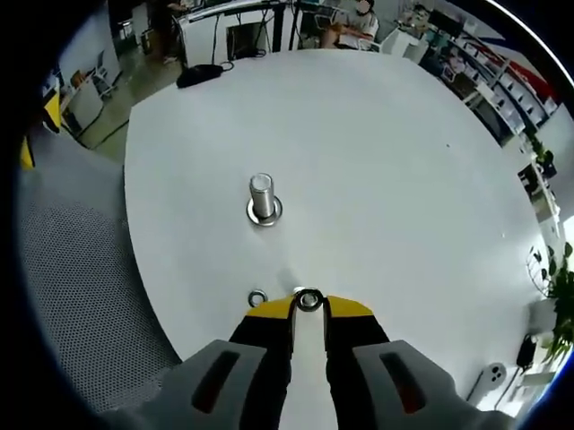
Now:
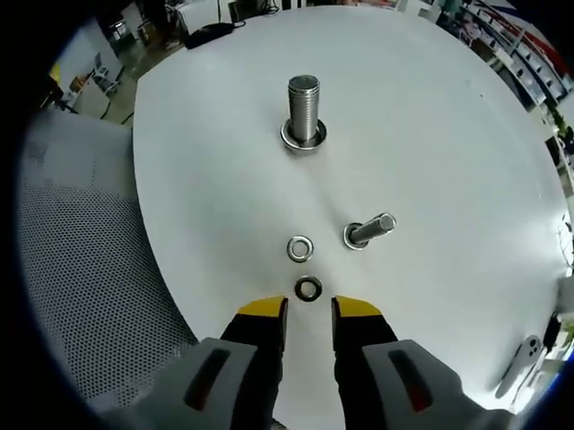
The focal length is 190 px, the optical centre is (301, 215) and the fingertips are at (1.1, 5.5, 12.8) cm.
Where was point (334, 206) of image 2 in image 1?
[288, 269]
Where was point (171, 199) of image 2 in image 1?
[158, 245]
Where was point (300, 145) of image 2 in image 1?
[261, 221]
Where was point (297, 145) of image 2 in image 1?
[258, 221]
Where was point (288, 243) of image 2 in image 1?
[248, 294]
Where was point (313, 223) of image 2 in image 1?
[268, 281]
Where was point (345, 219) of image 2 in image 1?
[295, 281]
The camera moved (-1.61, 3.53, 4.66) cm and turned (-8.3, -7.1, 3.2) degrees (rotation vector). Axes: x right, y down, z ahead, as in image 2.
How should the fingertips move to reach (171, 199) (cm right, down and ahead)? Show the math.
In image 1: (158, 245)
Lens distortion: too large to triangulate
Depth ≈ 15.0 cm
Right of the camera ≈ -12.3 cm
Down from the camera ≈ -1.5 cm
From the fingertips = (right, down, depth) - fingertips = (-12.3, -1.5, 15.0) - (1.1, 5.5, 12.8) = (-13.4, -7.0, 2.2) cm
Between the fingers? no
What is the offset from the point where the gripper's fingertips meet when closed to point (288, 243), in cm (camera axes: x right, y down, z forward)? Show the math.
In image 1: (248, 294)
Lens distortion: too large to triangulate
Depth ≈ 14.0 cm
Right of the camera = (x - centre x) × depth / focal length = (288 - 301) × 14.0 / 190 = -1.0 cm
Down from the camera = (y - centre y) × depth / focal length = (243 - 215) × 14.0 / 190 = 2.1 cm
From the fingertips = (right, down, depth) - fingertips = (-1.0, 2.1, 14.0) - (1.1, 5.5, 12.8) = (-2.1, -3.4, 1.2) cm
Between the fingers? no
